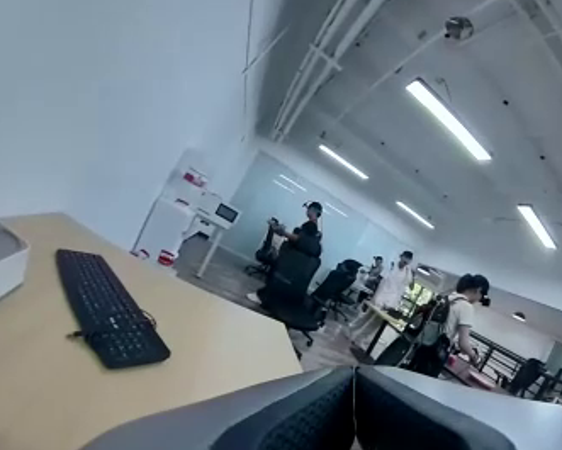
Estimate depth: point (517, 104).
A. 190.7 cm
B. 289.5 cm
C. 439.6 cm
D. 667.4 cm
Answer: A
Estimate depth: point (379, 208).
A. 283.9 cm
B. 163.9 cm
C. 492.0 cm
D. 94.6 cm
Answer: C
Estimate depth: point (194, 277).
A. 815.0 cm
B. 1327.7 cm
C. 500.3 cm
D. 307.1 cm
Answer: D
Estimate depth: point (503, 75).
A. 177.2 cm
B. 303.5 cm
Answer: A
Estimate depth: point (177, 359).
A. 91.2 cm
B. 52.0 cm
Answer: B
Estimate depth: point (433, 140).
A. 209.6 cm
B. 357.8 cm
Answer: B
